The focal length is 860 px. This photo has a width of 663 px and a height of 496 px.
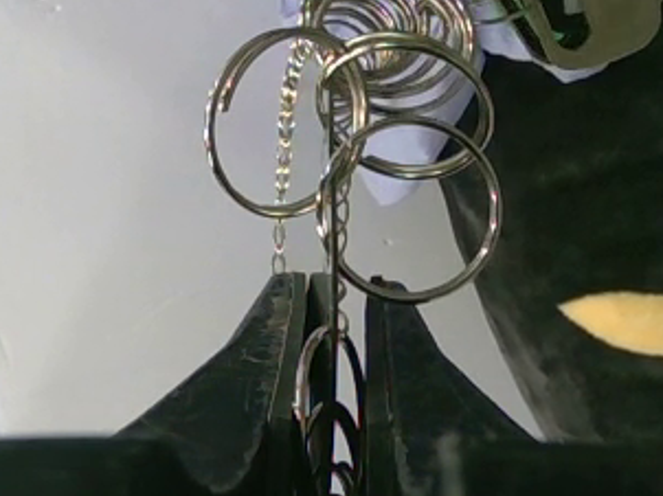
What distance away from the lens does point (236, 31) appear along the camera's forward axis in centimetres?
72.1

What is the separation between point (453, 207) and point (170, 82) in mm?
292

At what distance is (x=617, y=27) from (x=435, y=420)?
0.313ft

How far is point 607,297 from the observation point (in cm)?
45.9

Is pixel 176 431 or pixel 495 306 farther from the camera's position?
pixel 495 306

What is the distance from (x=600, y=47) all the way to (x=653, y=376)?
346mm

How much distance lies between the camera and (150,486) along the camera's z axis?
3.5 centimetres

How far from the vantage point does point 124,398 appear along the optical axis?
2.432 feet

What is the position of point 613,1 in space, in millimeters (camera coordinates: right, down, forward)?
(50, -43, 148)

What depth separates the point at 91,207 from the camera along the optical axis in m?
0.72

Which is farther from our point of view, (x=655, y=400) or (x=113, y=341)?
(x=113, y=341)

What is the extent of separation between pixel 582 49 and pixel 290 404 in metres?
0.10

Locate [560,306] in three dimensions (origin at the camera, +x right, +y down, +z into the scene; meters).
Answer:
(0.128, 0.032, 0.481)

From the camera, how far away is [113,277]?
73.1 cm

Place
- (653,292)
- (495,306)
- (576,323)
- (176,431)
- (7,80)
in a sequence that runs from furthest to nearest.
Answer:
(7,80), (495,306), (576,323), (653,292), (176,431)

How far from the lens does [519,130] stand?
465 mm

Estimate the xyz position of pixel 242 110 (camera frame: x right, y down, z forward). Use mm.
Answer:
(-75, -117, 727)

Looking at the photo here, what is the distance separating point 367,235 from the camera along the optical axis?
2.453 feet

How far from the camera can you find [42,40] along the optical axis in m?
0.71

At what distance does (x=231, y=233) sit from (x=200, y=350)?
4.06 inches

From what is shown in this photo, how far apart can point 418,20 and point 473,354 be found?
2.154 feet

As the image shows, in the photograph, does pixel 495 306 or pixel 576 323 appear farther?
pixel 495 306

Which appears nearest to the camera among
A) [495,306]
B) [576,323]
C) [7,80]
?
[576,323]
